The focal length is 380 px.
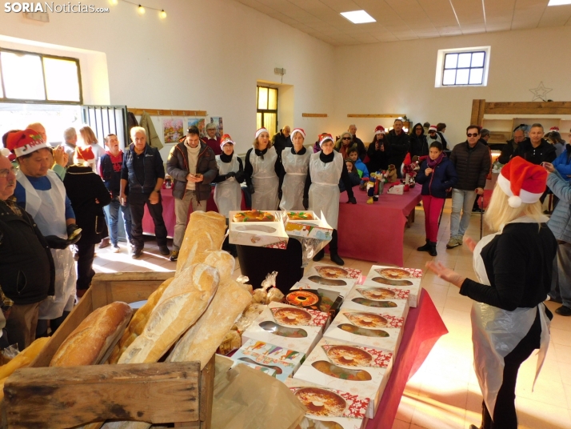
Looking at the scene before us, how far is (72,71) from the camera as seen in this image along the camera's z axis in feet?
16.8

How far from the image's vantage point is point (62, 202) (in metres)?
2.59

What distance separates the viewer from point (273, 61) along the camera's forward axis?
338 inches

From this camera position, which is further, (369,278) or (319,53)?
(319,53)

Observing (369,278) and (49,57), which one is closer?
(369,278)

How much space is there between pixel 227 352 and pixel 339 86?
453 inches

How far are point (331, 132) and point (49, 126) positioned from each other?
8619 mm

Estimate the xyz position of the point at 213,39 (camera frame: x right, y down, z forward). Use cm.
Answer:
(-128, -312, 681)

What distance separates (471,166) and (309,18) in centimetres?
541

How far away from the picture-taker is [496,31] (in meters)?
9.40

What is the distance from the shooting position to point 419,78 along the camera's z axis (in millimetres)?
10602

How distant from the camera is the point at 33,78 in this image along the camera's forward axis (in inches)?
187

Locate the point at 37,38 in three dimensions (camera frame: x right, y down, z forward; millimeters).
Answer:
(-2821, -1994, 4328)

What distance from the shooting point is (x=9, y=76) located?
446 centimetres

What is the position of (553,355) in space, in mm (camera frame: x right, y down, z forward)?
(1970, 1036, 2797)

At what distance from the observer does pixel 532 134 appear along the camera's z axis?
5199 mm

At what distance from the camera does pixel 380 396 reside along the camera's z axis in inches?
46.5

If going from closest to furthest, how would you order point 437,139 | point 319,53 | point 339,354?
point 339,354, point 437,139, point 319,53

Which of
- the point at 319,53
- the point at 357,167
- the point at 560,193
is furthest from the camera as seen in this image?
the point at 319,53

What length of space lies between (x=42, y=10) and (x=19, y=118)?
51.2 inches

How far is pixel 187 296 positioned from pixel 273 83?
881 centimetres

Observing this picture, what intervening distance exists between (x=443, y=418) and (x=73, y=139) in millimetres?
4748

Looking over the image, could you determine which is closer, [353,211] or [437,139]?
[353,211]
